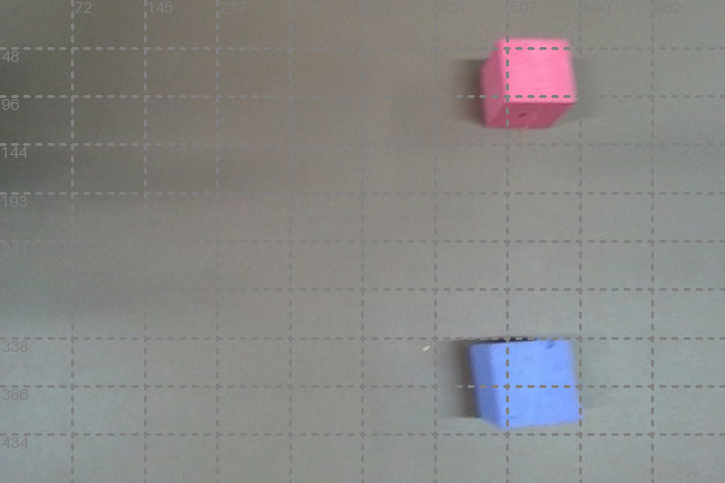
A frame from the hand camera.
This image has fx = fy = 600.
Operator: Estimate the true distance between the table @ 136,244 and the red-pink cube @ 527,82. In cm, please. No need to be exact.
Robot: 36
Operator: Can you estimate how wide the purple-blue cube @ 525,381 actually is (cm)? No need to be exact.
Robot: 8
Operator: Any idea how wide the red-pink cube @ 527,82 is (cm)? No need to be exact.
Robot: 8
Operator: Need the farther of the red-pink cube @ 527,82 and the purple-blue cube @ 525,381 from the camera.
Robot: red-pink cube
